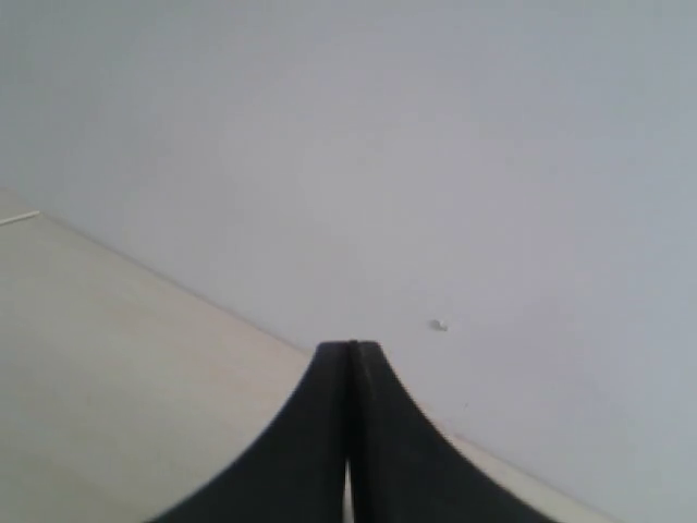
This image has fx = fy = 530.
Range to pixel (491, 483)?
(A) 0.07 metres
(B) 0.14 metres
Answer: (A) 0.07 metres
Compute the norm of the vector from pixel (222, 20) to pixel (491, 483).
(A) 0.62 metres
(B) 0.17 metres
(C) 0.33 metres
Answer: (A) 0.62 metres
Distance of pixel (667, 43) relative to pixel (684, 119)?
(A) 0.04 metres
(B) 0.08 metres
Answer: (B) 0.08 metres
What depth would a depth sensor at the camera report for pixel (93, 16)?
(A) 0.36 metres
(B) 0.22 metres
(C) 0.61 metres
(D) 1.04 metres
Answer: (C) 0.61 metres
Let me know the depth of pixel (478, 333).
(A) 0.33 metres
(B) 0.68 metres
Answer: (B) 0.68 metres
